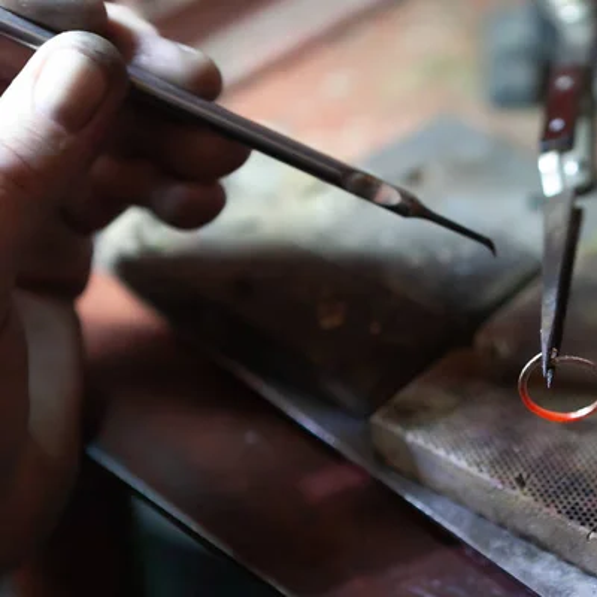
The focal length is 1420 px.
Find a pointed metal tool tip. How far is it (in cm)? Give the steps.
Pixel: (460, 230)
Edge pixels: (424, 212), (496, 248)
Apparent size = sqrt((496 - 424)**2 + (248 - 212)**2) = 80 px
Real size ~ 1.7 cm
Depth = focal length * real size / apparent size = 1420 * 1.7 / 80 = 30.2 cm
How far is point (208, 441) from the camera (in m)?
0.321
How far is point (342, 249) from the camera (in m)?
0.340
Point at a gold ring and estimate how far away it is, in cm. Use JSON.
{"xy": [557, 412], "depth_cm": 28.9}
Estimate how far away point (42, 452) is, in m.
0.302
